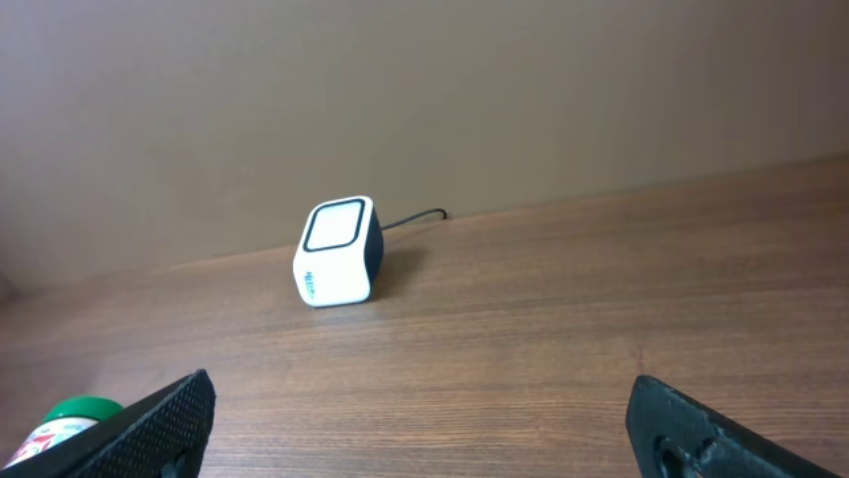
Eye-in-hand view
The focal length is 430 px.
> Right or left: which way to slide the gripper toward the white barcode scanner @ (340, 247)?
left
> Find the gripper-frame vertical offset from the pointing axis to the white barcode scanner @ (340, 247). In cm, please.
down: 14.3
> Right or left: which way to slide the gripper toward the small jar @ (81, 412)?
left
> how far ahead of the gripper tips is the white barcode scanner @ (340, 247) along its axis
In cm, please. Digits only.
36.9
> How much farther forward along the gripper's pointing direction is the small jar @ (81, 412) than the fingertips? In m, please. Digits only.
0.175
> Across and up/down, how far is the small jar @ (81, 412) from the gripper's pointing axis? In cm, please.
left: 26.9 and down: 19.4
